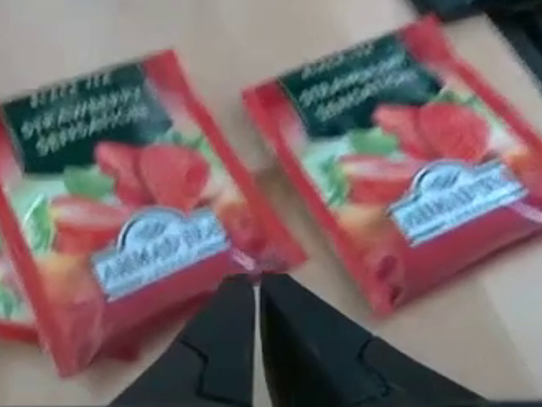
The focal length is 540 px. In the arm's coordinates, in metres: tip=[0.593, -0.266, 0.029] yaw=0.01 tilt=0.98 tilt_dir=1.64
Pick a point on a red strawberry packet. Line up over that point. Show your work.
Red strawberry packet: pixel (432, 180)
Where the gripper would land: (251, 326)
Error right in the picture ≈ 0.048 m
Error up in the picture ≈ 0.033 m
Picture right, in the arm's axes = (cos(yaw), sin(yaw)) = (cos(0.01), sin(0.01)) = (1.000, 0.010)
Picture up, in the arm's axes = (-sin(yaw), cos(yaw)) = (-0.010, 1.000)
Move = error right * picture right + error up * picture up = 0.048 * (1.000, 0.010) + 0.033 * (-0.010, 1.000) = (0.048, 0.033) m
Target = tip + move = (0.593, -0.266) + (0.048, 0.033) = (0.641, -0.233) m
Distance to move = sqrt(0.048^2 + 0.033^2) = 0.058 m
Lined up to begin with (within 0.02 m)? 0.058 >= 0.02, so no
